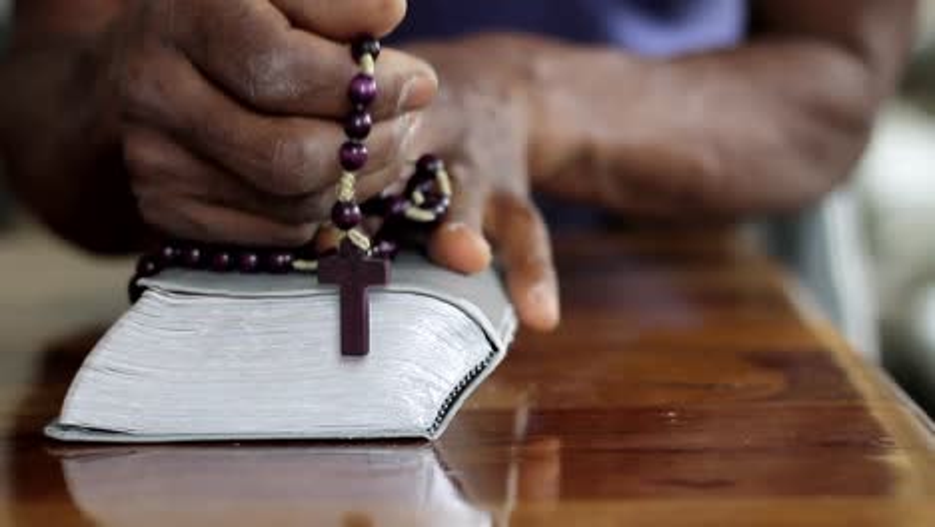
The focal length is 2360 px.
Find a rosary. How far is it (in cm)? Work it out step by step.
Pixel: (346, 218)
Edges: (130, 298), (438, 158)
Span in pixels = sqrt((438 - 130)**2 + (298 - 158)**2) = 338 px
Actual span ~ 12.2 cm
Depth = focal length * actual span / span in pixels = 2360 * 12.2 / 338 = 85.2 cm
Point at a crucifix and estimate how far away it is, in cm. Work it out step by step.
Pixel: (354, 292)
Edges: (348, 240), (356, 356)
Span in pixels = sqrt((356 - 348)**2 + (356 - 240)**2) = 116 px
Actual span ~ 4.1 cm
Depth = focal length * actual span / span in pixels = 2360 * 4.1 / 116 = 83.4 cm
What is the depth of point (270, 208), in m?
0.89
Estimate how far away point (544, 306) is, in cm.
92.6
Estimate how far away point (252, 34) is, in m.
0.85
